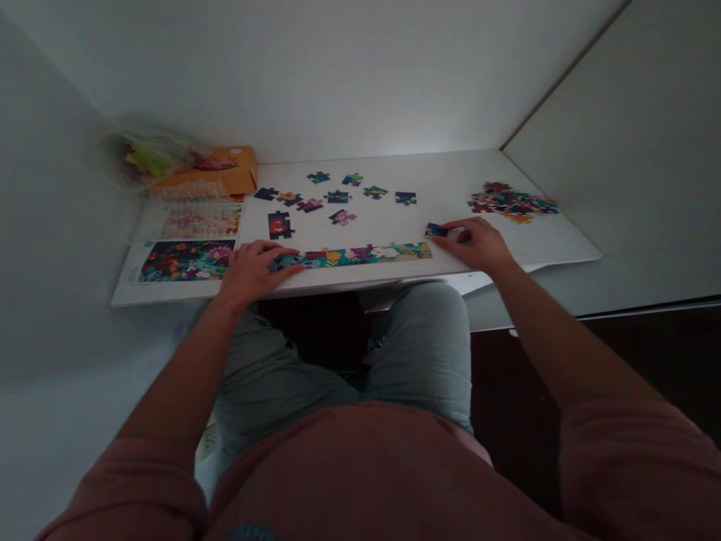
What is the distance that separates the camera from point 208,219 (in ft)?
1.413

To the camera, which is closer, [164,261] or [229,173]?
[164,261]

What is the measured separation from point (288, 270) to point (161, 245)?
26.8cm

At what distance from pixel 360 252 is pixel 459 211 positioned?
10.22 inches

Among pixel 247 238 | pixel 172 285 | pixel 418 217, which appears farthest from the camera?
pixel 418 217

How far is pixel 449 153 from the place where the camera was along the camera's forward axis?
639 mm

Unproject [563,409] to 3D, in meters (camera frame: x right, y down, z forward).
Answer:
(0.225, 0.206, 0.300)

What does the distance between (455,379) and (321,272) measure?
341 mm

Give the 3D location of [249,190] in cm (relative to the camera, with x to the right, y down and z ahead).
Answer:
(-24.6, -23.5, 47.8)

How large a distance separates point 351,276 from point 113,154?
20.83 inches

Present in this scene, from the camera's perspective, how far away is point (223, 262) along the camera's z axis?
392 millimetres

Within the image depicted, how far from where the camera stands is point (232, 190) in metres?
0.453

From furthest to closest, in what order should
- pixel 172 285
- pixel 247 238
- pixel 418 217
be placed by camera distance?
1. pixel 418 217
2. pixel 247 238
3. pixel 172 285

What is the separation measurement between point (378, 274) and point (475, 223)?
206mm

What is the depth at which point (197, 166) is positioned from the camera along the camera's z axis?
0.433 m

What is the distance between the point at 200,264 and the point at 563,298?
70.1cm

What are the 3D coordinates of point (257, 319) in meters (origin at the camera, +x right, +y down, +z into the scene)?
(-0.223, 0.140, 0.478)

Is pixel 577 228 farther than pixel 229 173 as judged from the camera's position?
Yes

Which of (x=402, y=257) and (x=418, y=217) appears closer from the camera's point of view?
(x=402, y=257)

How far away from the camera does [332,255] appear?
1.413ft

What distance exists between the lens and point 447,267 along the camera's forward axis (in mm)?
453

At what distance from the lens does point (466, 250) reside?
0.437 meters

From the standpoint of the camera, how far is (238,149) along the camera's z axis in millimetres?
474
